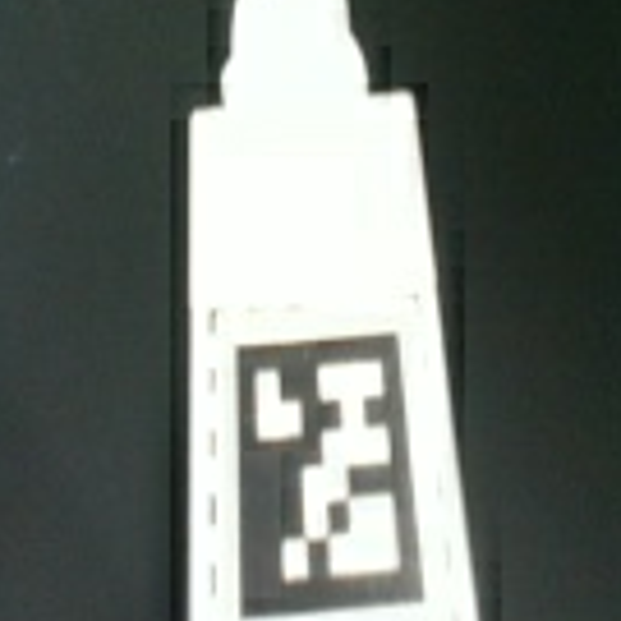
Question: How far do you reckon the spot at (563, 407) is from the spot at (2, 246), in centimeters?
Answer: 11.8cm.

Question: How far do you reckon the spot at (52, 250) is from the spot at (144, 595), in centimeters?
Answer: 5.0cm.

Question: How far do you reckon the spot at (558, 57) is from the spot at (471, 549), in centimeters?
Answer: 7.8cm.

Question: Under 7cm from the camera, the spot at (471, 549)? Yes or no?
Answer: No.

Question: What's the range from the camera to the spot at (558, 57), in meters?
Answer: 0.179m.

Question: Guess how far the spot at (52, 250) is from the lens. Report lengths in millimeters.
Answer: 154mm.

